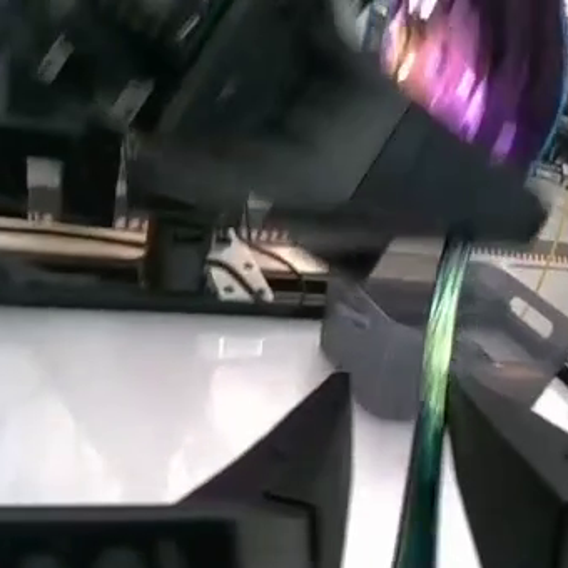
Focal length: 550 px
L/R of the grey bin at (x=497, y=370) w.r.t. gripper	Right
estimated depth of the grey bin	0.437 metres
